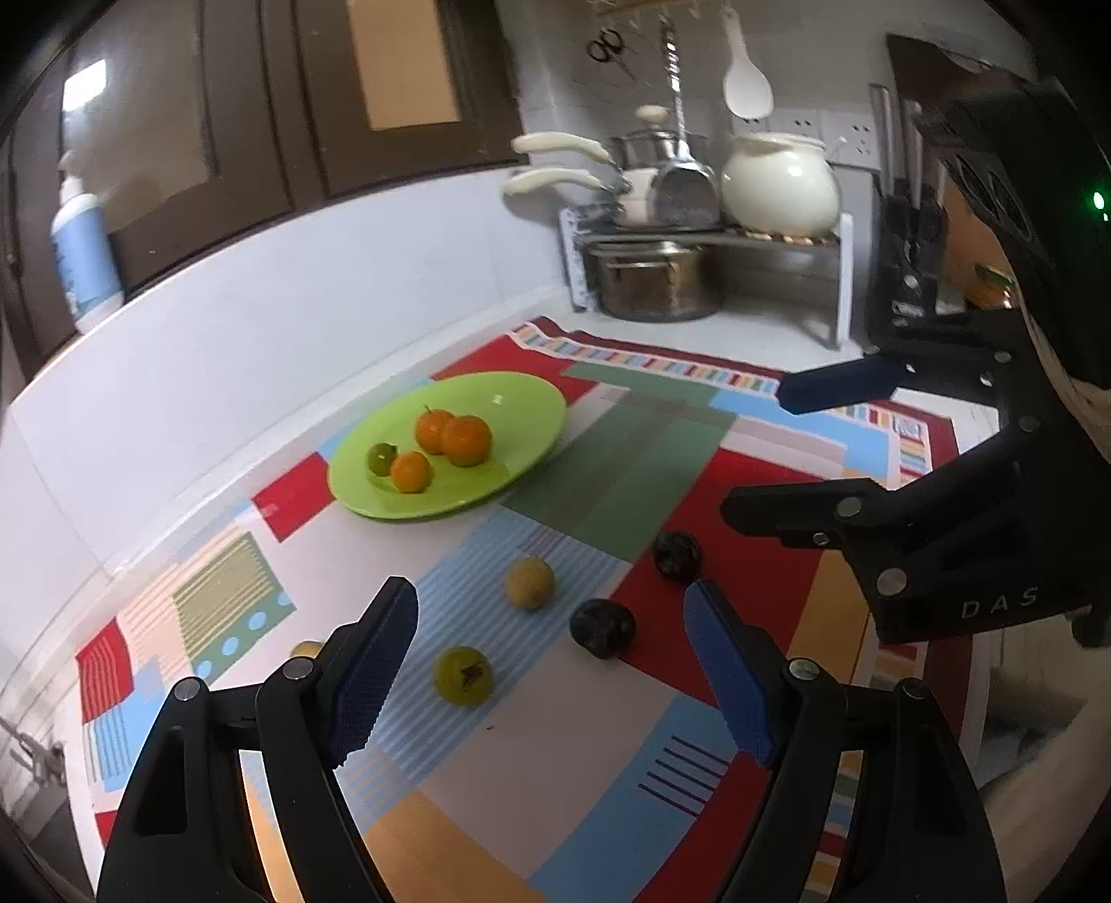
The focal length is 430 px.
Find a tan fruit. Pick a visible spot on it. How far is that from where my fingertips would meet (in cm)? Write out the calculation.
Where the fingertips would meet: pixel (550, 582), depth ≈ 13.1 cm
Tan fruit: pixel (530, 584), depth ≈ 21.3 cm
Forward = object depth − fingertip depth = 21.3 − 13.1 = 8.2 cm
Right of the fingertips ≈ -1.1 cm
Down from the fingertips ≈ 2.3 cm
Total distance = √(forward² + right² + down²) = √(8.2² + (-1.1)² + 2.3²) = 8.6 cm
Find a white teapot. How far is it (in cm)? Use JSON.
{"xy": [778, 185], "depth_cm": 33.6}
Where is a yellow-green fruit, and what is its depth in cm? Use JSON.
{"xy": [464, 676], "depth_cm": 17.2}
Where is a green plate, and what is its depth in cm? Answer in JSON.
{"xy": [528, 410], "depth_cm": 37.4}
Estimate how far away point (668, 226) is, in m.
0.463
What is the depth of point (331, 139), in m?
0.330
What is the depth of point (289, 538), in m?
0.304
